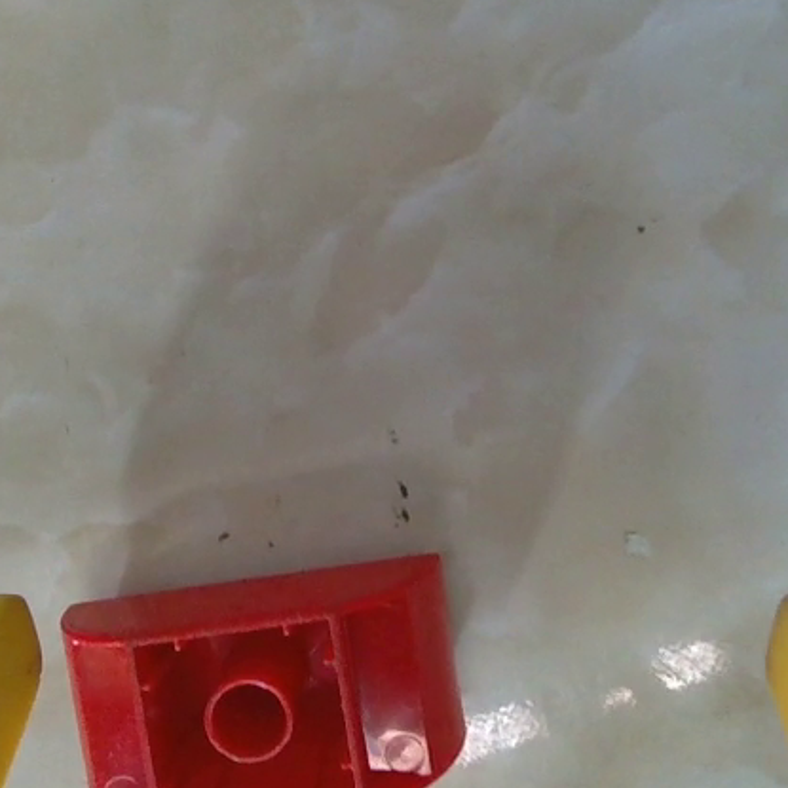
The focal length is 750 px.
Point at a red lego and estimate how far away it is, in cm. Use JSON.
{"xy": [306, 686], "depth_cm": 11.2}
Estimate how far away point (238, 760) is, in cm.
10.9
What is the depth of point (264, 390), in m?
0.13
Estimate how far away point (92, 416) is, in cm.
13.1
